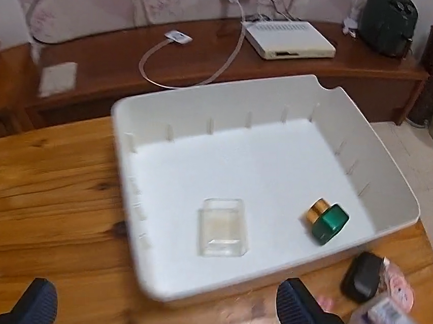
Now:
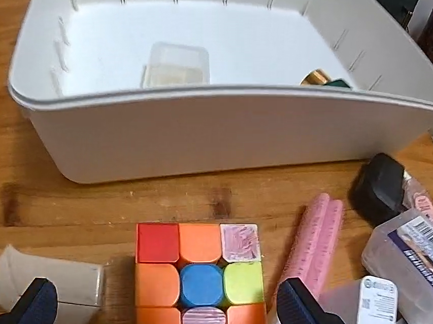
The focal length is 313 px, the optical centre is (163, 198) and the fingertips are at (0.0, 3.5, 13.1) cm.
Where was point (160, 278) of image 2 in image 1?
out of view
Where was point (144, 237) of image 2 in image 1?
out of view
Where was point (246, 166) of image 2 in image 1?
[272, 283]
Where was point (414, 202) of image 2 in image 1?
[390, 282]
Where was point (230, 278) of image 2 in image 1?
out of view
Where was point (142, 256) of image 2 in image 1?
out of view
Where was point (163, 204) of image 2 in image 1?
[223, 313]
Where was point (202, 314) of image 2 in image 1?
out of view
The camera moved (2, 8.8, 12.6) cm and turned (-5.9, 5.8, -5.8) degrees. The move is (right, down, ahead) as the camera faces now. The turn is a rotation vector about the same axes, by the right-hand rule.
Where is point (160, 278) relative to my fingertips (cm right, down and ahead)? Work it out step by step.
Same point in image 1: out of view, so can't triangulate
Depth ≈ 12.0 cm
Right of the camera = (x - centre x) · depth / focal length = (160 - 163) · 12.0 / 313 = -0.1 cm
Down from the camera = (y - centre y) · depth / focal length = (278 - 198) · 12.0 / 313 = 3.1 cm
Offset = (right, down, depth) - fingertips = (-0.1, 3.1, 12.0) - (0.0, 3.5, 13.1) = (-0.1, -0.4, -1.1) cm
Would closing now pinch that exact spot? yes
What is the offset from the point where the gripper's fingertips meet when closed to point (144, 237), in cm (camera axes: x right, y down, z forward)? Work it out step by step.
Same point in image 1: out of view, so can't triangulate
Depth ≈ 12.7 cm
Right of the camera = (x - centre x) · depth / focal length = (144 - 163) · 12.7 / 313 = -0.8 cm
Down from the camera = (y - centre y) · depth / focal length = (237 - 198) · 12.7 / 313 = 1.6 cm
Offset = (right, down, depth) - fingertips = (-0.8, 1.6, 12.7) - (0.0, 3.5, 13.1) = (-0.8, -1.9, -0.4) cm
Would closing now pinch that exact spot? no
